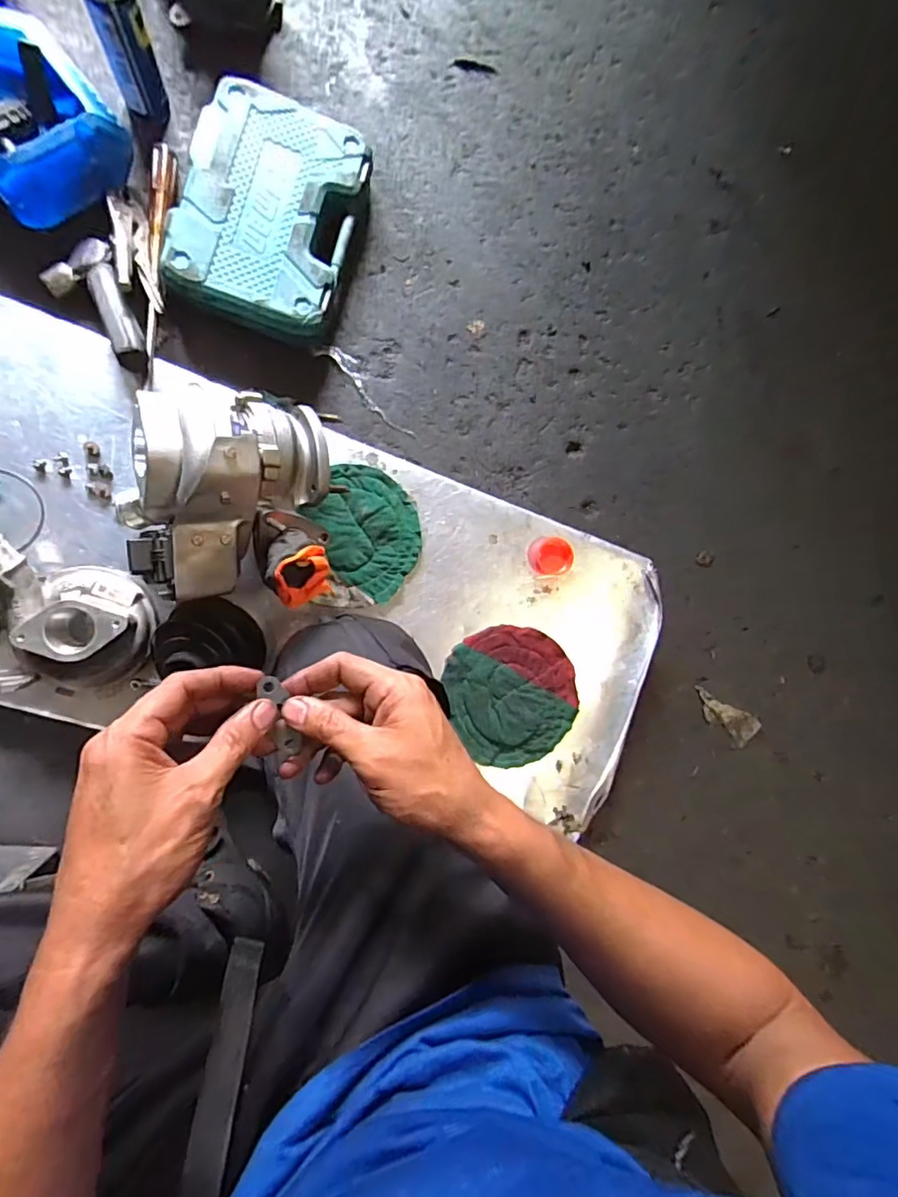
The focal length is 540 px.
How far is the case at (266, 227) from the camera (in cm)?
67.6
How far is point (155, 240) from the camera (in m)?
0.633
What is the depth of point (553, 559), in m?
0.719
